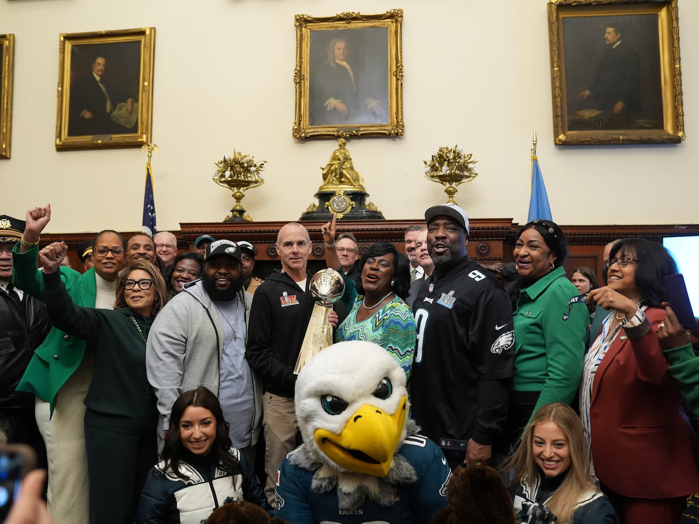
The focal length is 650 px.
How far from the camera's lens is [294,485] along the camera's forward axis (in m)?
2.16

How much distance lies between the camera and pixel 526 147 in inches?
283

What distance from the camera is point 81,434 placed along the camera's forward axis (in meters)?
3.39

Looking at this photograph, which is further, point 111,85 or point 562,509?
point 111,85

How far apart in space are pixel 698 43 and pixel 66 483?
24.2 ft

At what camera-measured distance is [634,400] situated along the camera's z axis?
2.51 meters

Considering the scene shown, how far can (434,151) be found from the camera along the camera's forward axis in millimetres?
7286

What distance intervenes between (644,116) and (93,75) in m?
6.32

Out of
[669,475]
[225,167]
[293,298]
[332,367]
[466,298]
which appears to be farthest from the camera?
[225,167]

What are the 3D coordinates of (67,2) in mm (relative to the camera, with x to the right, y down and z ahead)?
(-3413, -3134, 7871)

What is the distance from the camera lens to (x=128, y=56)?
7.69m

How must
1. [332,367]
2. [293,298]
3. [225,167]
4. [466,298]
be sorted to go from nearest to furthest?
[332,367] < [466,298] < [293,298] < [225,167]

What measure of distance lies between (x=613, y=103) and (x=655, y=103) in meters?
0.43

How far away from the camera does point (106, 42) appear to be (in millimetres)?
7743

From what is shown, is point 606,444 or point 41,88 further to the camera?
point 41,88

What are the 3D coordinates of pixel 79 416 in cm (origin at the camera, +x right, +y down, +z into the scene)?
(-140, 80, 339)

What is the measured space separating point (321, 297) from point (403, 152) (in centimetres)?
423

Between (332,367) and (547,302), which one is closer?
(332,367)

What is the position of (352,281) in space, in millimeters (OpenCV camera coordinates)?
(21, 119, 3938)

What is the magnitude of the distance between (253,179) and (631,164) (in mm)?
4133

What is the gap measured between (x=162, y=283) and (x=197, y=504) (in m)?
1.26

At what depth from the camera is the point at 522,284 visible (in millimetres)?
3110

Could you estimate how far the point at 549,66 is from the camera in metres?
7.22
